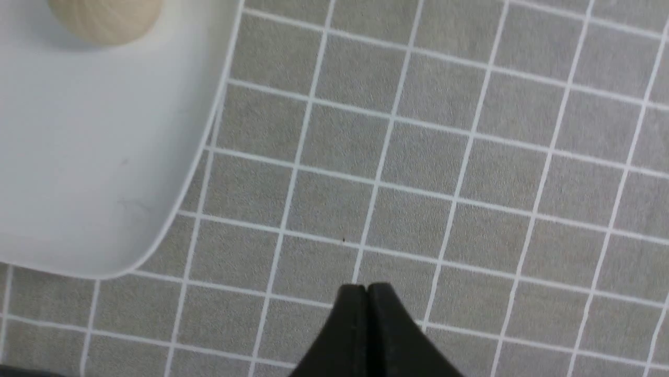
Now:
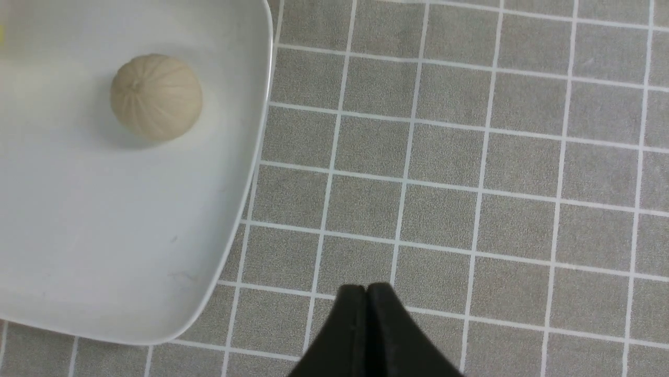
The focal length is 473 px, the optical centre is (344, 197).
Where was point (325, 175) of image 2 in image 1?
[304, 102]
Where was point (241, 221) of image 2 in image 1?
[205, 148]
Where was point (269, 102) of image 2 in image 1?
[243, 10]
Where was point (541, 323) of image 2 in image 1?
[513, 271]
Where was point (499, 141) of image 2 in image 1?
[501, 82]
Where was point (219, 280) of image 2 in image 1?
[178, 212]
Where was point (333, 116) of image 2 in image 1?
[319, 34]
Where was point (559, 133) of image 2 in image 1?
[565, 79]
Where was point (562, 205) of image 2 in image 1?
[554, 156]
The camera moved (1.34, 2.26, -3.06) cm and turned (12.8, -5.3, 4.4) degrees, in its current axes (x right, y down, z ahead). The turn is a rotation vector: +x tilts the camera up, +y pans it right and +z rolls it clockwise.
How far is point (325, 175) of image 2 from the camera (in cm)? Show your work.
Match in image 1: (304, 102)
Lens distortion: small
With the camera's turn undone = (304, 102) rotated by (-12.8, 5.3, -4.4) degrees = (345, 211)
Shift in y = 211 − 175 = 36 px
Pixels from centre = 211 − 197 = 14 px
Depth = (focal length × move down − pixels from centre × move ahead) / shift = (473 × 2.26 − 14 × (-3.06)) / 36 = (1068.98 − (-42.84)) / 36 = 1111.82 / 36 = 30.9 cm
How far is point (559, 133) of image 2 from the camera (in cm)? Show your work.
Match in image 1: (565, 79)
Lens distortion: small
With the camera's turn undone = (565, 79) rotated by (-12.8, 5.3, -4.4) degrees = (606, 166)
Shift in x = 606 − 559 = 47 px
Pixels from centre = 606 − 344 = 262 px
Depth = (focal length × move right − pixels from centre × move ahead) / shift = (473 × 1.34 − 262 × (-3.06)) / 47 = (633.82 − (-801.72)) / 47 = 1435.54 / 47 = 30.5 cm
